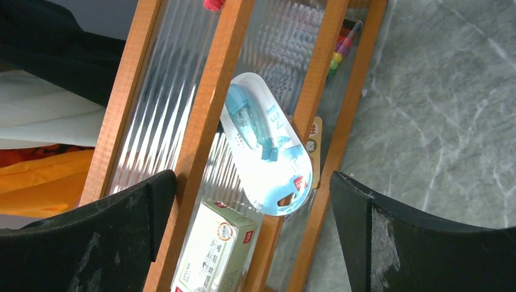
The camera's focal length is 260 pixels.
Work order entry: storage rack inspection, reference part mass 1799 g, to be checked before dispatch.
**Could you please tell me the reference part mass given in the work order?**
The reference part mass given is 1799 g.

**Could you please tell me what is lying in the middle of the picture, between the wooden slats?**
A white package with a blue item

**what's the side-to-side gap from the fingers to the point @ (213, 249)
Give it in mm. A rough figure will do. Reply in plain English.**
In the left-right direction, the point @ (213, 249) is displaced from the claw by 42mm to the left.

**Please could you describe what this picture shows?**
Two black gripper fingers reach towards a wooden-slatted rack holding a few packaged items, with fabric on the left and a grey mottled surface on the right.

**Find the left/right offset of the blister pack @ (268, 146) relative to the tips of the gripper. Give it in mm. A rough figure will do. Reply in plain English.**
To be in line with the blister pack @ (268, 146), the fingertips should slide 11mm to the right.

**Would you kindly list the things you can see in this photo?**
There are wooden slats, a white package holding a blue item, a pale green and white box, some dark, white and orange fabric, a grey surface and two black gripper fingers.

